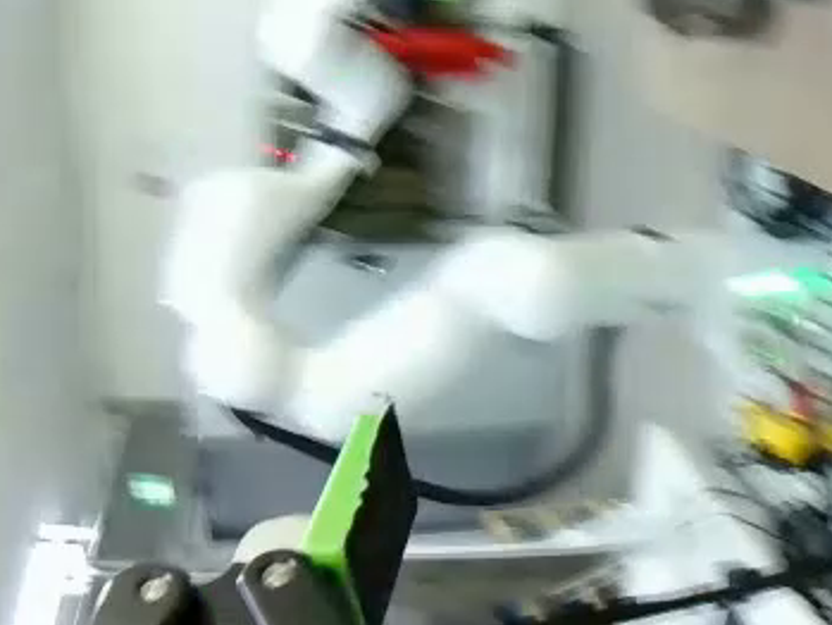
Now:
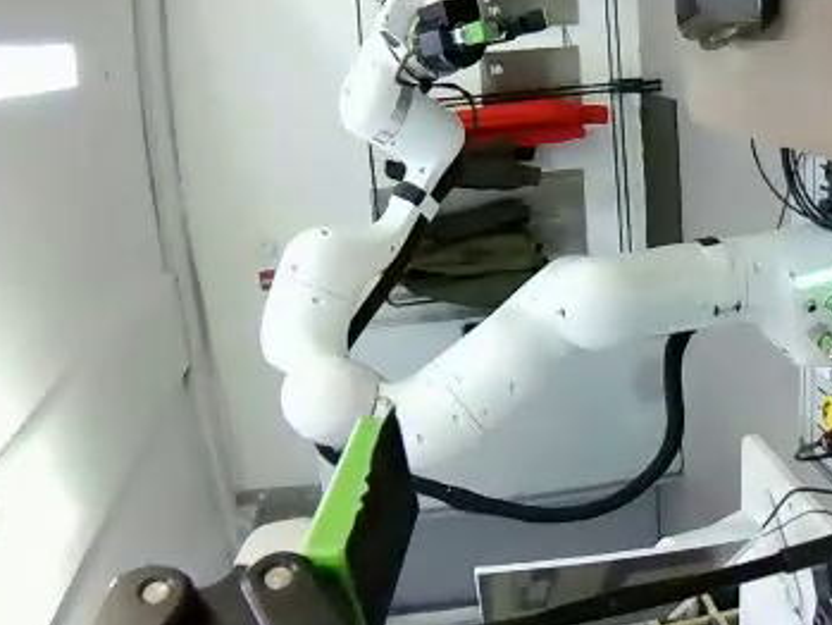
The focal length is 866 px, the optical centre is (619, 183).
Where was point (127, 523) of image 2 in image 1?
[3, 430]
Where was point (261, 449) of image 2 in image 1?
[131, 361]
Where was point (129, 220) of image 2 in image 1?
[20, 116]
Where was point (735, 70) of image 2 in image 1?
[703, 62]
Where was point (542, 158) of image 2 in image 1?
[442, 89]
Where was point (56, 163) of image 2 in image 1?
out of view
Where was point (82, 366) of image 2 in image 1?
out of view
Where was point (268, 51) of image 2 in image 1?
out of view
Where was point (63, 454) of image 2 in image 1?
out of view
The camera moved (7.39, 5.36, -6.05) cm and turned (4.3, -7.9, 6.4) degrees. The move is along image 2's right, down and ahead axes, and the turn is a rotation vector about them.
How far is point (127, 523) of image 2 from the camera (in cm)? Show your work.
In image 1: (3, 430)
Lens distortion: too large to triangulate
Depth ≈ 252.0 cm
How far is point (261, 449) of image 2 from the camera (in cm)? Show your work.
In image 1: (131, 361)
Lens distortion: too large to triangulate
Depth ≈ 406.7 cm
